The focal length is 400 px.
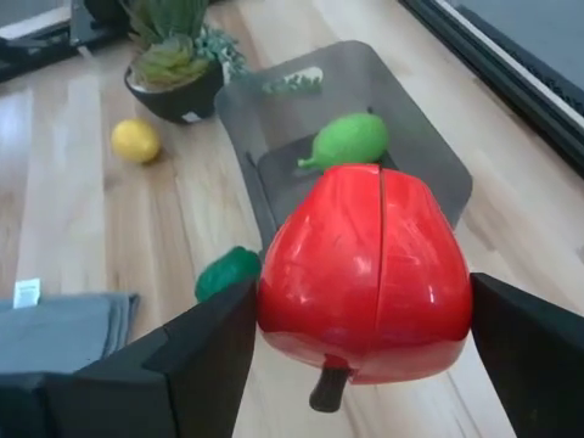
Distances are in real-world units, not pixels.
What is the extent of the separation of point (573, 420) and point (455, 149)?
1.041ft

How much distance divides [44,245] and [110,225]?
0.219 feet

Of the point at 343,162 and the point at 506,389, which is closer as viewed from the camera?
the point at 506,389

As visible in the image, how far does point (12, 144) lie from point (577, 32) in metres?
2.03

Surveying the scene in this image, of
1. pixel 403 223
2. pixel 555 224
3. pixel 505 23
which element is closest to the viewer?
pixel 403 223

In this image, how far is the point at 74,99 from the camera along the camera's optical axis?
536mm

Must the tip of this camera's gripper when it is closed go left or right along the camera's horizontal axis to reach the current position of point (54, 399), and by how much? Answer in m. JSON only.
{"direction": "left", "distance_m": 0.042}

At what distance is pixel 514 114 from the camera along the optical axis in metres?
0.35

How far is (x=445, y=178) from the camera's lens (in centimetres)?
26.8

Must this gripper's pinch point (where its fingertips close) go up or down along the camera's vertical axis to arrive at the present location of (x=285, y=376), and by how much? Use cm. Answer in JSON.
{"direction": "down", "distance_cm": 9.0}

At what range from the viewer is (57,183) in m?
0.45

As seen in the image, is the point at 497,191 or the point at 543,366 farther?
the point at 497,191

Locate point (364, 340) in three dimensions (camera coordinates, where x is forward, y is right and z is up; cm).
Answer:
(8.6, 1.6, -2.7)

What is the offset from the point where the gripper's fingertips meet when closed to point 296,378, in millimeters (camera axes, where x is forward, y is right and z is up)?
(164, -16, -91)

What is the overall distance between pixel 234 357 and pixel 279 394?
0.20 m

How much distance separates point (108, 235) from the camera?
387 millimetres

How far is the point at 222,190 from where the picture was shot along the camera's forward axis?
1.265ft

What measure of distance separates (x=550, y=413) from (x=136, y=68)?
0.45 meters

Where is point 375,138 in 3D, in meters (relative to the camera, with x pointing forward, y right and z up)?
(0.321, 0.069, 0.066)

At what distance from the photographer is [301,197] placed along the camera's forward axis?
0.35m

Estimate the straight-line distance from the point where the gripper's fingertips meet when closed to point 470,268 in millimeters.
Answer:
210

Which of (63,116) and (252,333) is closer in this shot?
(252,333)

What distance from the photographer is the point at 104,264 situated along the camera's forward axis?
369mm

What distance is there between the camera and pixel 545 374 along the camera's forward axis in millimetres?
69

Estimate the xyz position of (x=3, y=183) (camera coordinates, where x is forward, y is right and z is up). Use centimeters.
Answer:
(47.0, -32.3, 4.0)

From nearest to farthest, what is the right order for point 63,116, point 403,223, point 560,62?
point 403,223
point 63,116
point 560,62

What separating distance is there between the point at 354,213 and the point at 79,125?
50.0 centimetres
